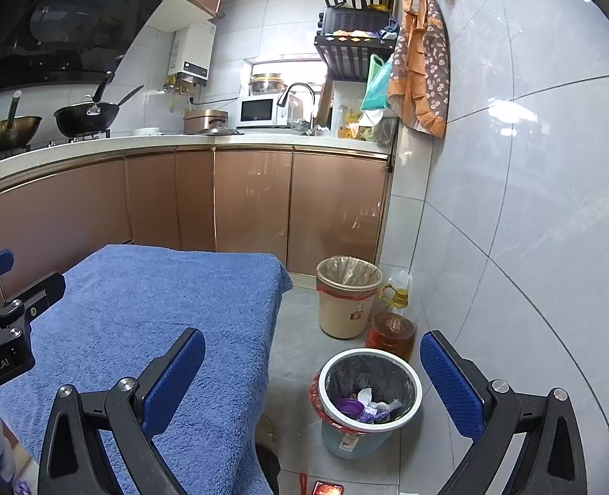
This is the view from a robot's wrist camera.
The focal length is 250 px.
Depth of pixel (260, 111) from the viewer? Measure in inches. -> around 64.0 in
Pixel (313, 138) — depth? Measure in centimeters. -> around 110.8 cm
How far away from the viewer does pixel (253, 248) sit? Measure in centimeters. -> around 139.8 cm
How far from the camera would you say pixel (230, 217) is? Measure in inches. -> around 53.7 in
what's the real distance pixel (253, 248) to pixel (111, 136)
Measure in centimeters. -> around 111.8 cm
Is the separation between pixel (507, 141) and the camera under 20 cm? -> no
